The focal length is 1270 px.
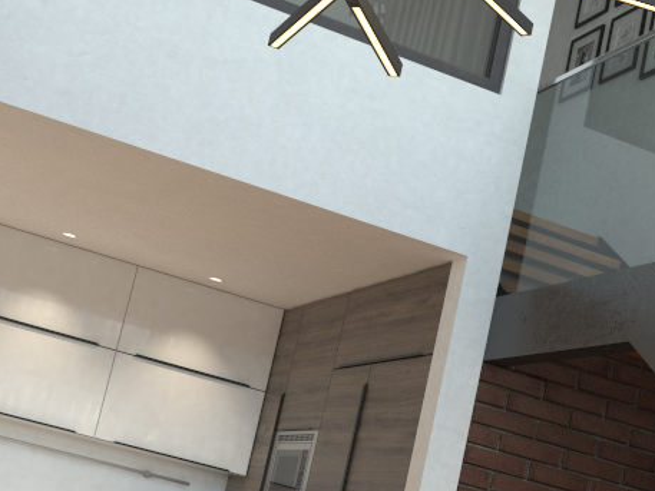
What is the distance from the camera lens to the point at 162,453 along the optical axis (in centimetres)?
665

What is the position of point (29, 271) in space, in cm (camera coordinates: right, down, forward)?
(-155, 13, 653)

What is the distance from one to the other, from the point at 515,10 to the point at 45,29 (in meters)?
2.50

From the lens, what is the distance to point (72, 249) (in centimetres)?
664

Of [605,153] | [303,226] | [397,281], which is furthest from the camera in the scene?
[397,281]

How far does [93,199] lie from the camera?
559cm

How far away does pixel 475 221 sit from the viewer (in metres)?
5.19

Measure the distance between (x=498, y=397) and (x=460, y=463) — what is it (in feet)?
1.03

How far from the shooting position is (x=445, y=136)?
5190 mm

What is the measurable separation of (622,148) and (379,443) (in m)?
1.61

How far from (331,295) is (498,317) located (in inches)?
58.6

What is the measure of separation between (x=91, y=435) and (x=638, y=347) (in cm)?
332

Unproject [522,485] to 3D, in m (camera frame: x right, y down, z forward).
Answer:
(0.78, 0.97, 5.09)

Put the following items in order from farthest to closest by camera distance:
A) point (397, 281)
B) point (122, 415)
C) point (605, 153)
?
point (122, 415)
point (397, 281)
point (605, 153)

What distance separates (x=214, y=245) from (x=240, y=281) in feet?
2.22

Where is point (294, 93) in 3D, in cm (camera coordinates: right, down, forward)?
(-13, -59, 496)

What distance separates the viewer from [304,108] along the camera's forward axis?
4.97 metres

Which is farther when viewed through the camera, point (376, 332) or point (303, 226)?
point (376, 332)

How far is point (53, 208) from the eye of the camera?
19.4 feet

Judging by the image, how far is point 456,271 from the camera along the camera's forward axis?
5.20 meters

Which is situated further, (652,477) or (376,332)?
(376,332)

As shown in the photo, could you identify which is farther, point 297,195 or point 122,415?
point 122,415

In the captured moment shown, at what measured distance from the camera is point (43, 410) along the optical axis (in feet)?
21.2
